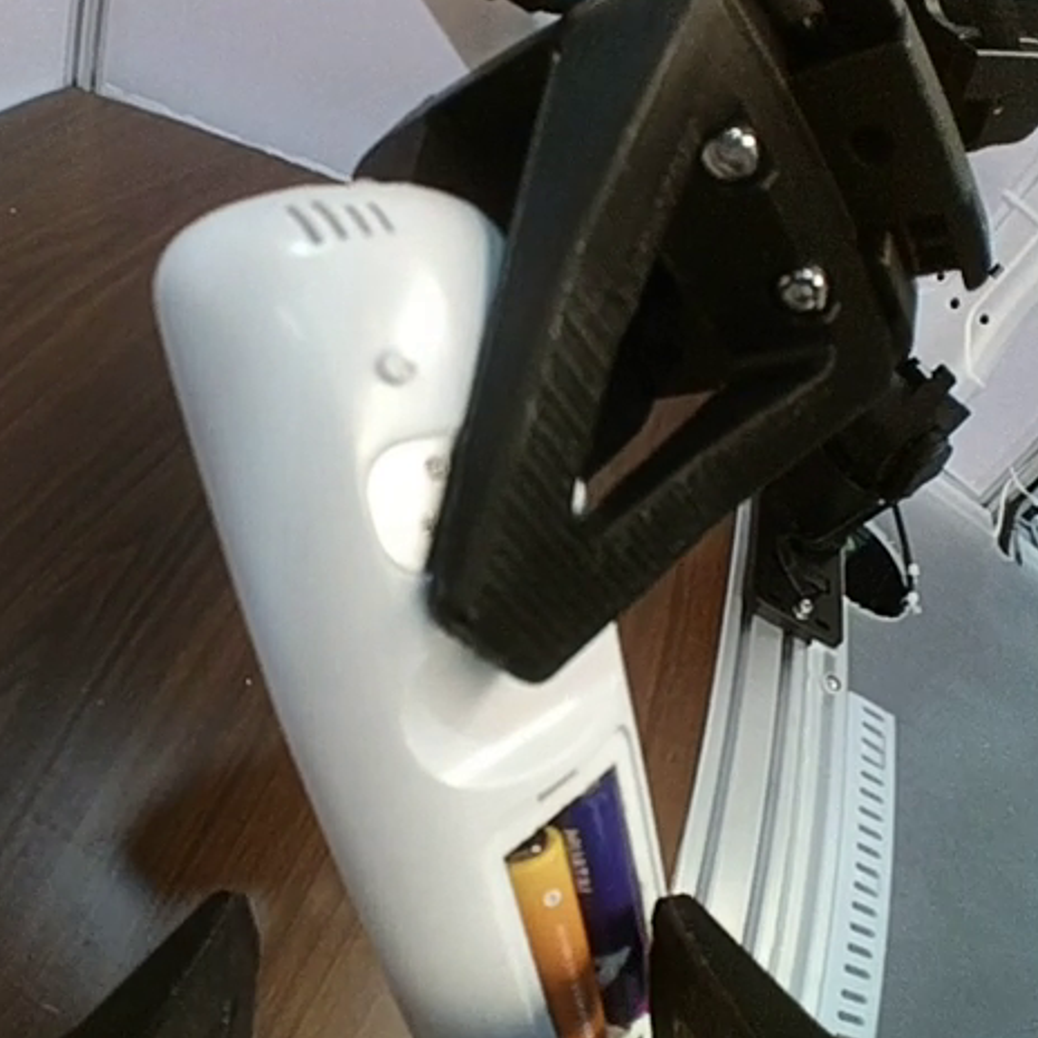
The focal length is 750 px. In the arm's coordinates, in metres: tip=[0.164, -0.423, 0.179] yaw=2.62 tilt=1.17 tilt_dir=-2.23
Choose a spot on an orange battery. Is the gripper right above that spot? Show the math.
Orange battery: at (542, 878)
Spot straight below the gripper: (452, 934)
Offset right in the image ≈ 0.004 m
Offset up in the image ≈ 0.002 m
Image right, in the arm's axes = (cos(yaw), sin(yaw)) = (cos(2.62), sin(2.62)) = (-0.867, 0.498)
Image up, in the arm's axes = (-sin(yaw), cos(yaw)) = (-0.498, -0.867)
Move = offset right · image right + offset up · image up = 0.004 · (-0.867, 0.498) + 0.002 · (-0.498, -0.867) = (-0.004, 0.000) m
Target = tip + move = (0.164, -0.423) + (-0.004, 0.000) = (0.160, -0.423) m
Distance to move = √((-0.004)² + 0.000²) = 0.004 m
Lined up (within 0.02 m)? 0.004 < 0.02, so yes
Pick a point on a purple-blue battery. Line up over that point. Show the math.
Purple-blue battery: at (591, 824)
Spot straight below the gripper: (452, 934)
Offset right in the image ≈ 0.011 m
Offset up in the image ≈ 0.009 m
Image right, in the arm's axes = (cos(yaw), sin(yaw)) = (cos(2.62), sin(2.62)) = (-0.867, 0.498)
Image up, in the arm's axes = (-sin(yaw), cos(yaw)) = (-0.498, -0.867)
Move = offset right · image right + offset up · image up = 0.011 · (-0.867, 0.498) + 0.009 · (-0.498, -0.867) = (-0.014, -0.002) m
Target = tip + move = (0.164, -0.423) + (-0.014, -0.002) = (0.150, -0.425) m
Distance to move = √((-0.014)² + (-0.002)²) = 0.014 m
Lined up to begin with (within 0.02 m)? 0.014 < 0.02, so yes
